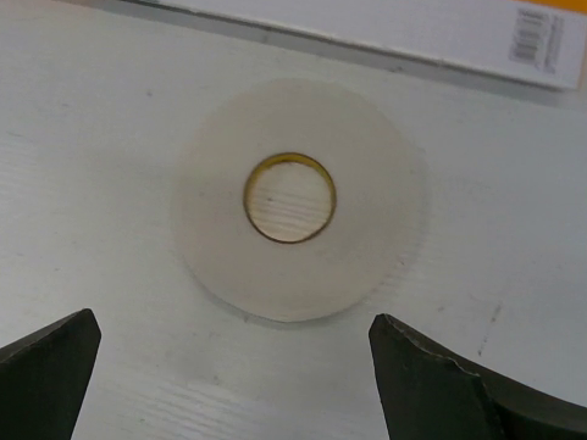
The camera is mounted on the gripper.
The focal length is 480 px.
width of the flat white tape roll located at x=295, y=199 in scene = 11.2 cm
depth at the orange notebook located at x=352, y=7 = 21.2 cm
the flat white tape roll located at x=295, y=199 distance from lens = 22.2 cm
